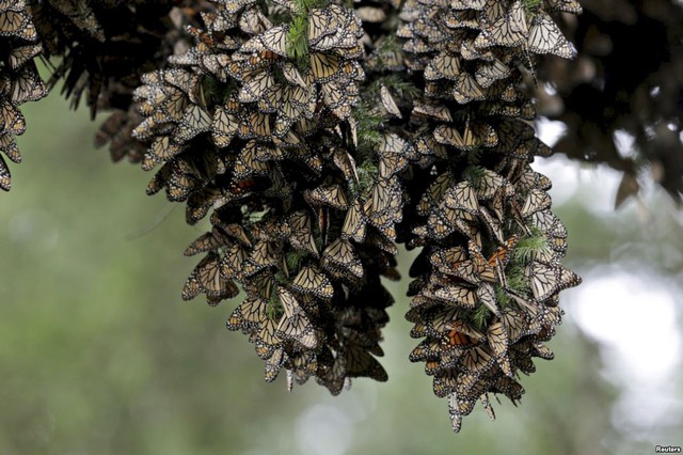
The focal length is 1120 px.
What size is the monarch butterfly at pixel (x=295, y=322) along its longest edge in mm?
53 millimeters
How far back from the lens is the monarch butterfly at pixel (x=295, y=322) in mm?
852 millimeters
